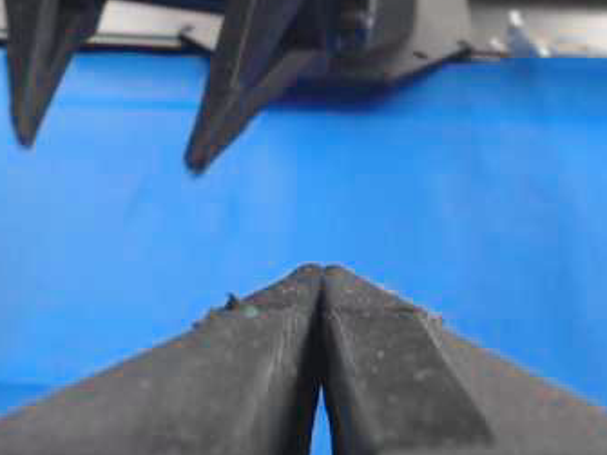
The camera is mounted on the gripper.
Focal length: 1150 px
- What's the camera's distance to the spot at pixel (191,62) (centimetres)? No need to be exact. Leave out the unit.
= 76
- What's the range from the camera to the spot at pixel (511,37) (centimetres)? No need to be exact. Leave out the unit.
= 79
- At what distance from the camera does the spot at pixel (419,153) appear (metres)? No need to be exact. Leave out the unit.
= 0.68
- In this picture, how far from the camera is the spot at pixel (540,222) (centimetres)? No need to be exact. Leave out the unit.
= 63
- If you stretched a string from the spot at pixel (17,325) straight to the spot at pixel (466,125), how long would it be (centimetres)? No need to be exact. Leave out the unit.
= 30
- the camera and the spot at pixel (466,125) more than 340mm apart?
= Yes
